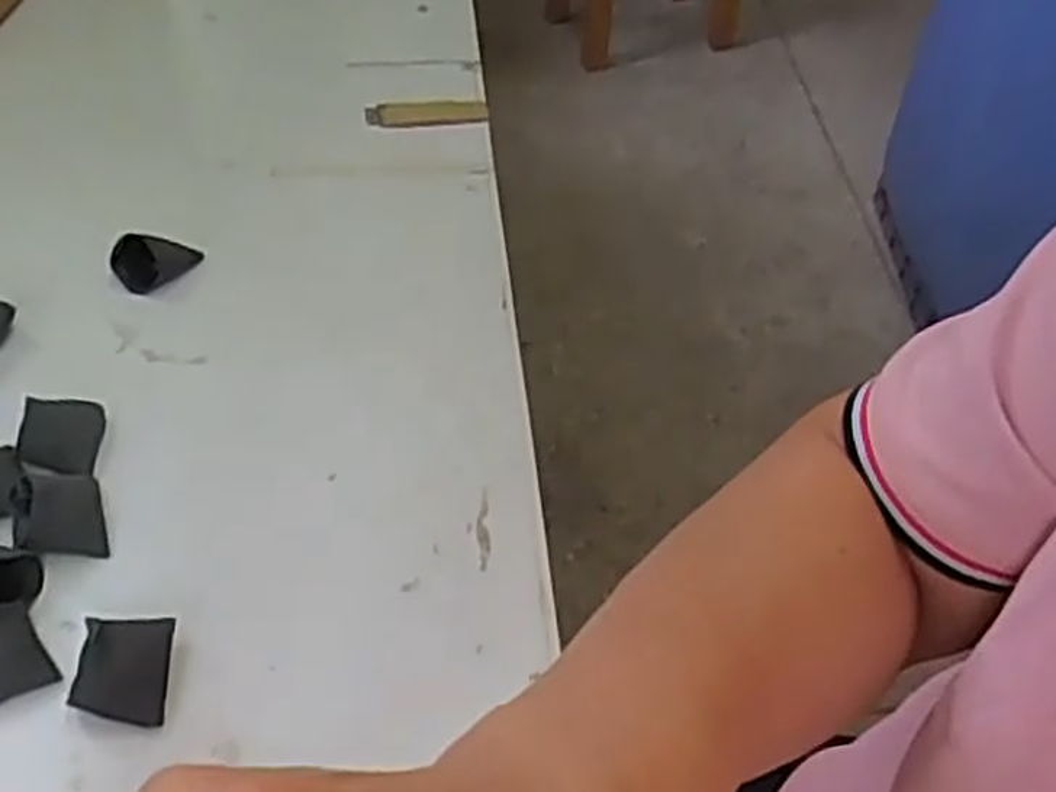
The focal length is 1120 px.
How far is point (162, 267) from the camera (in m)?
0.580
